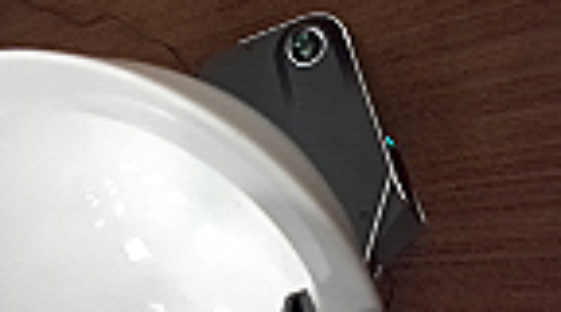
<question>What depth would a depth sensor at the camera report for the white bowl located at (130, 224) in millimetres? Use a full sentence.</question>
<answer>The distance between the lens and the white bowl located at (130, 224) is 156 millimetres.</answer>
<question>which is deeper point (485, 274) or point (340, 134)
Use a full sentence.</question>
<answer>Checking point (485, 274) against point (340, 134), the farther from the camera turns out to be point (485, 274).</answer>
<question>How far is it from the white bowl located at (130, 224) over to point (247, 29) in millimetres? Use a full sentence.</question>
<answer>A straight line from the white bowl located at (130, 224) to point (247, 29) would be 772 millimetres long.</answer>
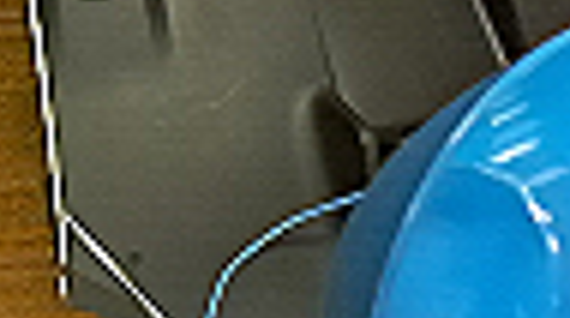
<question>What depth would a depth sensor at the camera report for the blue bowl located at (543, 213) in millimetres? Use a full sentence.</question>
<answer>The distance between the lens and the blue bowl located at (543, 213) is 199 millimetres.</answer>
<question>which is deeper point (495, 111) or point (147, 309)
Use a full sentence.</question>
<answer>Checking point (495, 111) against point (147, 309), the farther from the camera turns out to be point (147, 309).</answer>
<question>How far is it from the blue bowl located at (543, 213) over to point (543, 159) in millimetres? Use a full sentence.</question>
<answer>A straight line from the blue bowl located at (543, 213) to point (543, 159) would be 22 millimetres long.</answer>
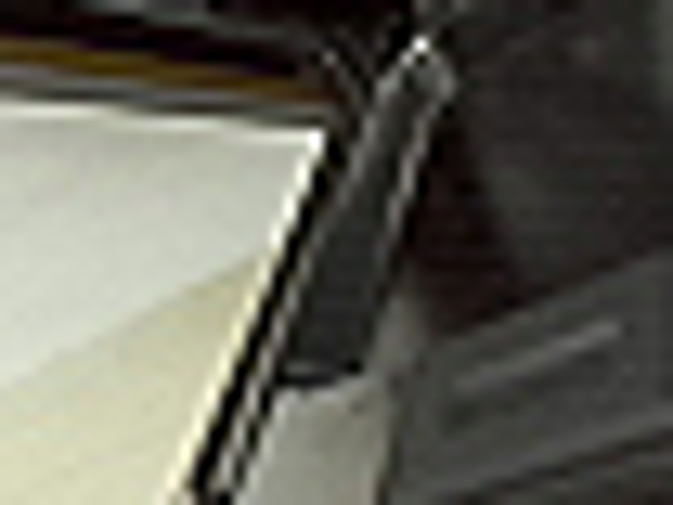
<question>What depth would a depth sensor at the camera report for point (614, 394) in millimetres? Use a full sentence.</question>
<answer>The distance between the lens and point (614, 394) is 316 millimetres.</answer>
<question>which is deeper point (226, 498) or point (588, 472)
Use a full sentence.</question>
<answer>Checking point (226, 498) against point (588, 472), the farther from the camera turns out to be point (226, 498).</answer>
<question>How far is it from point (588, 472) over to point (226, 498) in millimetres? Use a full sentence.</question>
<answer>A straight line from point (588, 472) to point (226, 498) would be 171 millimetres long.</answer>
